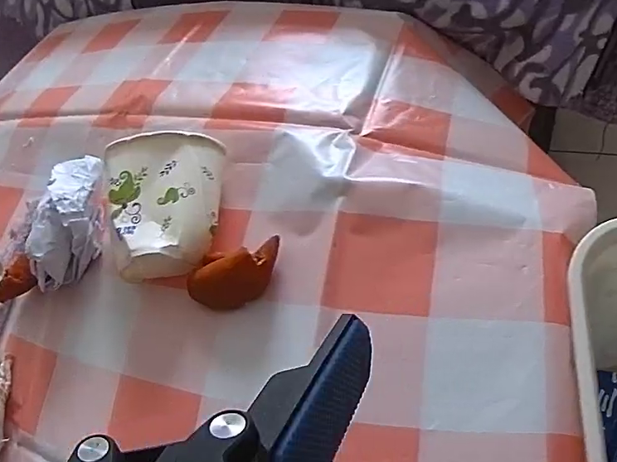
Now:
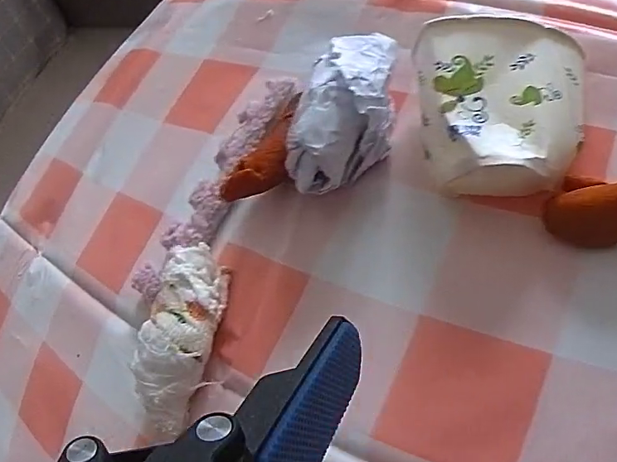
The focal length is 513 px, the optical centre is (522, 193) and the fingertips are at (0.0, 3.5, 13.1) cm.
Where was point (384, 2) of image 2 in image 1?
[103, 123]
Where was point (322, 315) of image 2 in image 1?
[66, 382]
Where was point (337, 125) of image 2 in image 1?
[52, 237]
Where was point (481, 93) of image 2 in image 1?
[138, 199]
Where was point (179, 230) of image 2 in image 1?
out of view
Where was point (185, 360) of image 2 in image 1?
out of view
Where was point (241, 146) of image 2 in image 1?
[11, 257]
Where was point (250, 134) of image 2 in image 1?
[16, 247]
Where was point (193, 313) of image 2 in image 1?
out of view
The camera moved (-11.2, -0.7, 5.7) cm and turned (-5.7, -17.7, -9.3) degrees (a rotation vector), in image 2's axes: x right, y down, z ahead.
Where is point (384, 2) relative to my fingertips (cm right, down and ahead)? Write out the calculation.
Match in image 1: (103, 123)
Lens distortion: too large to triangulate
Depth ≈ 30.0 cm
Right of the camera ≈ -8.8 cm
Down from the camera ≈ -12.1 cm
From the fingertips = (right, down, depth) - fingertips = (-8.8, -12.1, 30.0) - (0.0, 3.5, 13.1) = (-8.8, -15.6, 16.9) cm
Between the fingers? no
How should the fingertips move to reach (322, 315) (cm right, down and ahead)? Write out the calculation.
Match in image 1: (66, 382)
Lens distortion: too large to triangulate
Depth ≈ 20.5 cm
Right of the camera ≈ -8.7 cm
Down from the camera ≈ 5.3 cm
From the fingertips = (right, down, depth) - fingertips = (-8.7, 5.3, 20.5) - (0.0, 3.5, 13.1) = (-8.7, 1.8, 7.4) cm
Between the fingers? no
